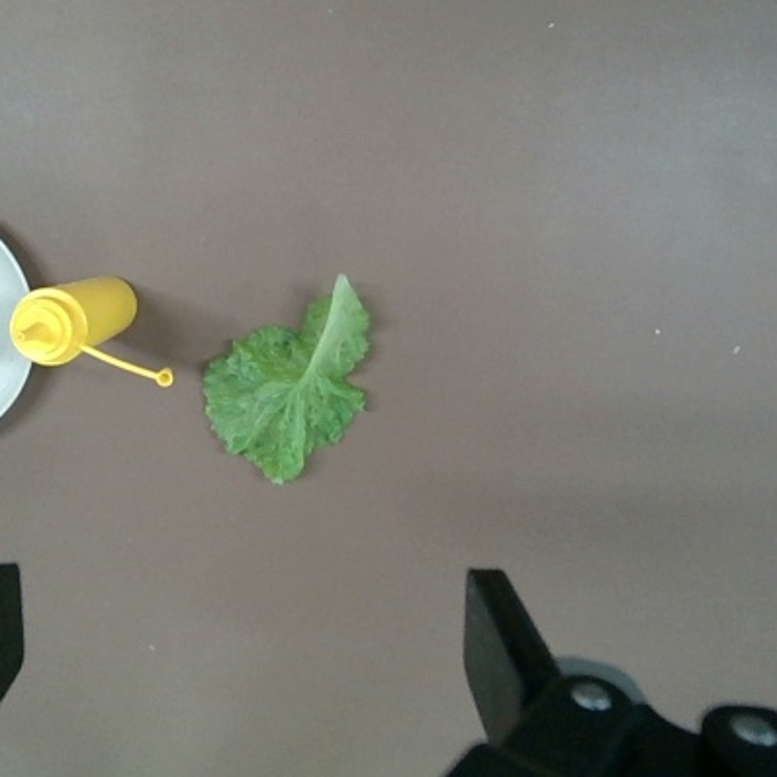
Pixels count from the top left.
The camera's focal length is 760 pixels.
Q: i need the depth for the leaf
A: About 590 millimeters
